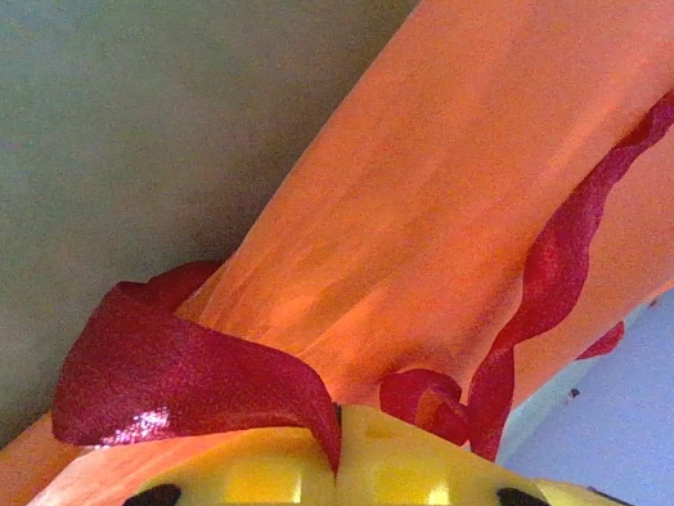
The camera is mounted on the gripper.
Prompt: At what distance from the camera does point (318, 156) appear?
Response: 11.0 centimetres

Prompt: how much further is point (362, 198) than point (116, 39) from the cam
Response: 4.8 centimetres

Prompt: Work out how far point (230, 184) is from the camera's viewpoint.
Response: 10.1 centimetres

Prompt: Tell me how far into the scene point (609, 377) sits, measured from the camera.
Response: 68.8 centimetres

Prompt: Depth of point (512, 240) from the viewer?
Response: 15.2 centimetres

Prompt: depth of point (116, 389)
Response: 9.1 centimetres

